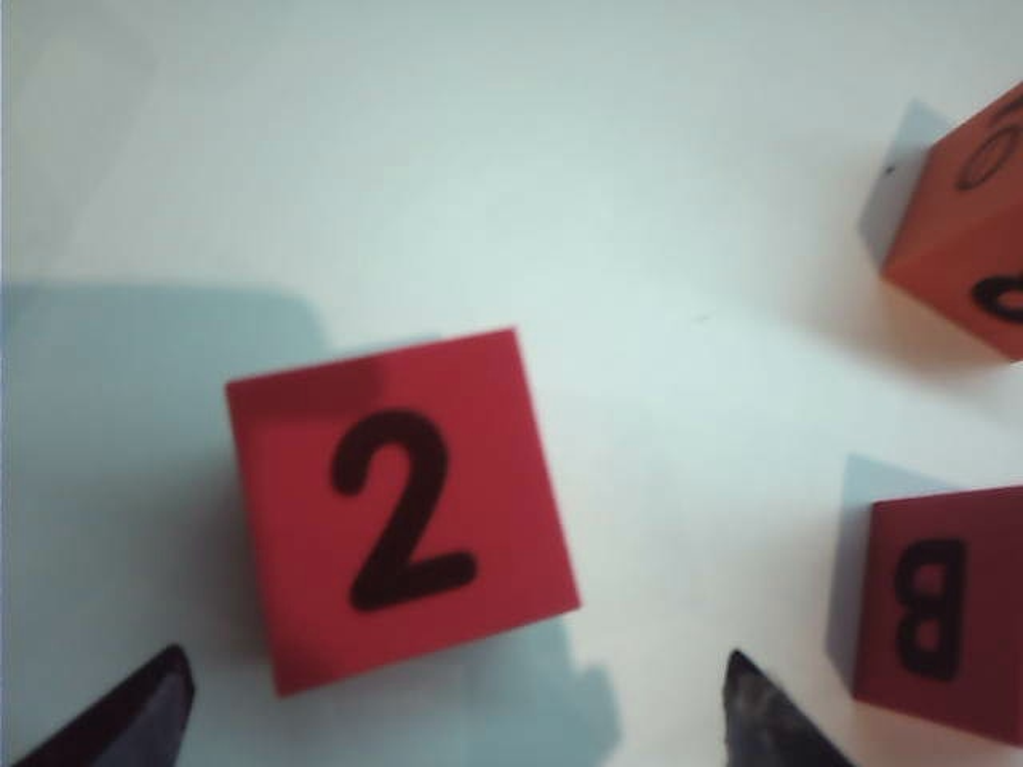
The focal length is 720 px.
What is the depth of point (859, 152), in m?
0.220
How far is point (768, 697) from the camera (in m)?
0.086
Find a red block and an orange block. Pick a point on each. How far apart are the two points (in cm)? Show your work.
Red block: at (400, 499), depth ~ 12.1 cm
Orange block: at (956, 251), depth ~ 18.9 cm
Difference in the image plane ~ 14.3 cm
Depth difference = 18.9 - 12.1 = 6.8 cm
Distance = sqrt(difference in the image plane**2 + depth difference**2) = sqrt(14.3**2 + 6.8**2) = 15.8 cm
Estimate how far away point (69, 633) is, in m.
0.152
